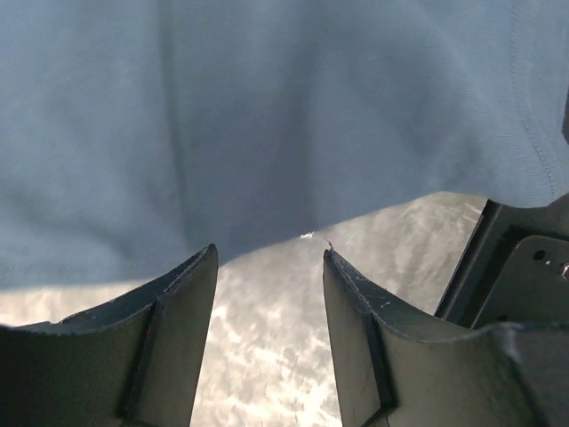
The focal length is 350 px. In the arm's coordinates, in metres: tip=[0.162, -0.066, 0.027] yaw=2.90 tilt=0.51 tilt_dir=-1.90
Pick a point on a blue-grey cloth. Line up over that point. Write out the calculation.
Blue-grey cloth: pixel (171, 126)
Going straight down, the gripper lands at: (269, 236)
Offset right in the picture ≈ -0.042 m
Offset up in the picture ≈ 0.052 m
Picture right, in the arm's axes = (cos(yaw), sin(yaw)) = (cos(2.90), sin(2.90)) = (-0.971, 0.239)
Picture up, in the arm's axes = (-sin(yaw), cos(yaw)) = (-0.239, -0.971)
Move = offset right * picture right + offset up * picture up = -0.042 * (-0.971, 0.239) + 0.052 * (-0.239, -0.971) = (0.028, -0.061) m
New position = tip + move = (0.162, -0.066) + (0.028, -0.061) = (0.190, -0.127) m
Distance to move = sqrt(0.028^2 + (-0.061)^2) = 0.067 m
Lined up to begin with (within 0.02 m)? 0.067 >= 0.02, so no
